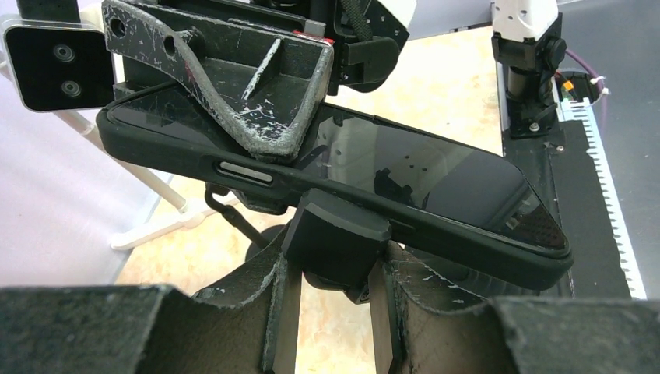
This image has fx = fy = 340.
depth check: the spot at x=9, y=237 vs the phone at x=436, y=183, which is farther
The spot at x=9, y=237 lies farther out.
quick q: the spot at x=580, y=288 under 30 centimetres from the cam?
no
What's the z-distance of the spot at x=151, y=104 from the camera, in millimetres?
The depth is 117 millimetres.
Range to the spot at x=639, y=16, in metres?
The depth is 0.593 metres.
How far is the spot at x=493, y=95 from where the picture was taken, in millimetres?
Its depth is about 608 millimetres.
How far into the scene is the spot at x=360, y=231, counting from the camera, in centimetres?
9.4 centimetres from the camera.
